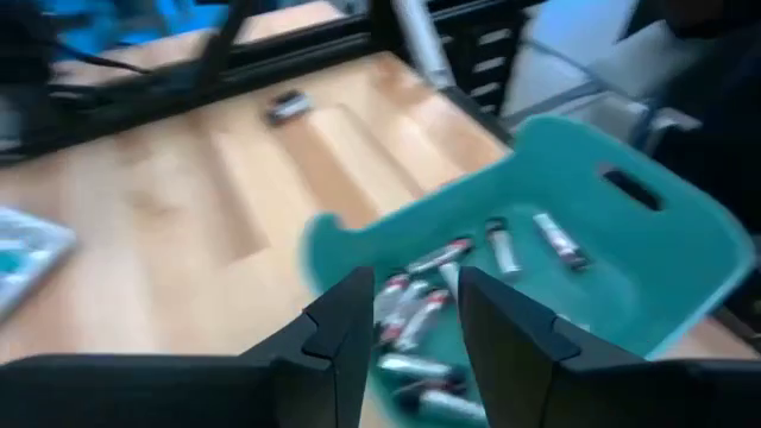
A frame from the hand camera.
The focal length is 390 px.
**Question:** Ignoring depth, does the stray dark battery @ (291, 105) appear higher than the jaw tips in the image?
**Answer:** yes

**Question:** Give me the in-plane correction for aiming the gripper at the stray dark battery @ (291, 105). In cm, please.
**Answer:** left 10.6; up 3.0

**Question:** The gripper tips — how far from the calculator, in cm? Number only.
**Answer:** 32.0

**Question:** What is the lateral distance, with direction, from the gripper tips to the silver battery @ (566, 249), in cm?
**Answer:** right 11.8

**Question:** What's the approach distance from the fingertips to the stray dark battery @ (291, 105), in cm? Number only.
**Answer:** 31.2

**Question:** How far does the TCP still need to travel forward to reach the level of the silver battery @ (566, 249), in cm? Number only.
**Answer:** 15.0

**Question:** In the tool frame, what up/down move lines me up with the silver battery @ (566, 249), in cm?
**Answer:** down 5.7

